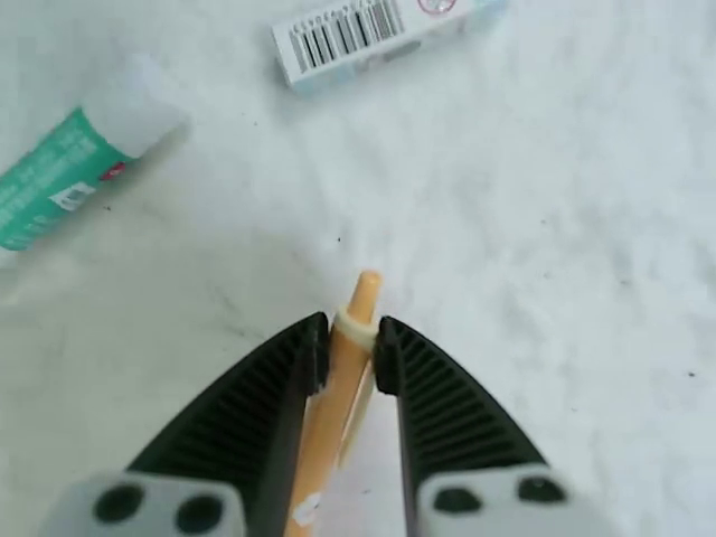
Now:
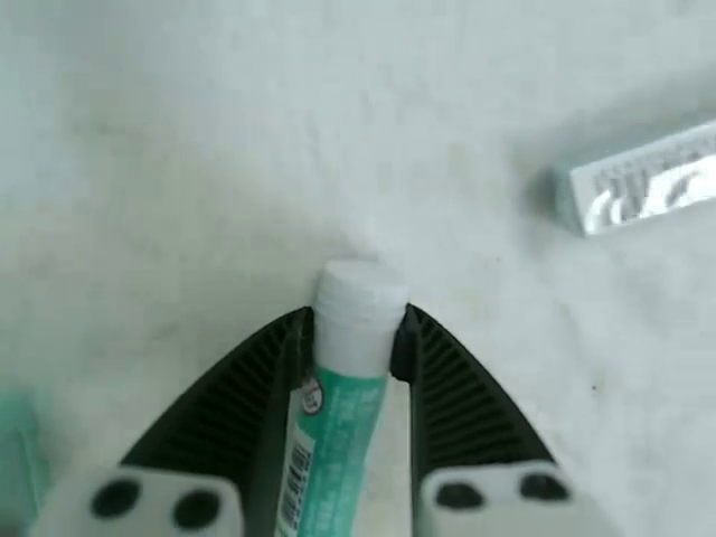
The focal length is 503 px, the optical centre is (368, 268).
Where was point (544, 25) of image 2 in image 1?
out of view
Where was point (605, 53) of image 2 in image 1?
out of view
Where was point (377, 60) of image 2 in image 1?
out of view
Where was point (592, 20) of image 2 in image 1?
out of view
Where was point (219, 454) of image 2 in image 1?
on the gripper
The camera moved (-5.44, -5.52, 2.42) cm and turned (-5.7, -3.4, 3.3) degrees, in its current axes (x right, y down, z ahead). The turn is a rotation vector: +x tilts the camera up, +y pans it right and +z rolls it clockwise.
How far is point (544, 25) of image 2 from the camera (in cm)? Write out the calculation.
Same point in image 1: out of view, so can't triangulate
Depth by eye: about 12.1 cm
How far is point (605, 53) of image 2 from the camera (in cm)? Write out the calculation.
Same point in image 1: out of view, so can't triangulate
Depth by eye: about 12.0 cm
